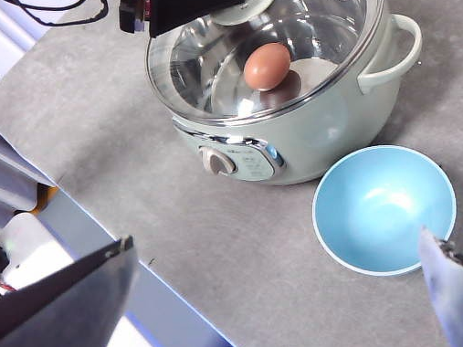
In reality, the brownish egg at pixel (268, 67) is 4.8 cm wide.
In this image, the depth of the brownish egg at pixel (268, 67) is roughly 43.2 cm.
The direct distance between the brownish egg at pixel (268, 67) and the lid at pixel (320, 33) works out to 9.0 cm.
